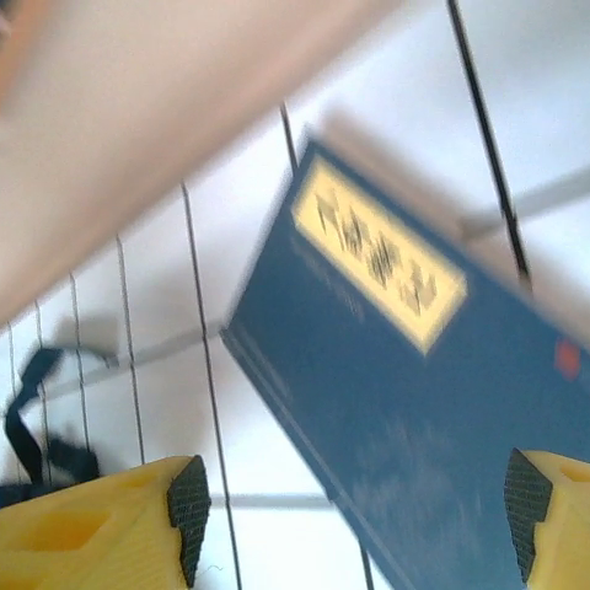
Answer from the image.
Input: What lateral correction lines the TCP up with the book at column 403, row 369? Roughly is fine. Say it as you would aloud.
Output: right two centimetres
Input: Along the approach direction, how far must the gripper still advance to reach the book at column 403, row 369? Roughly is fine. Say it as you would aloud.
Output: nine centimetres
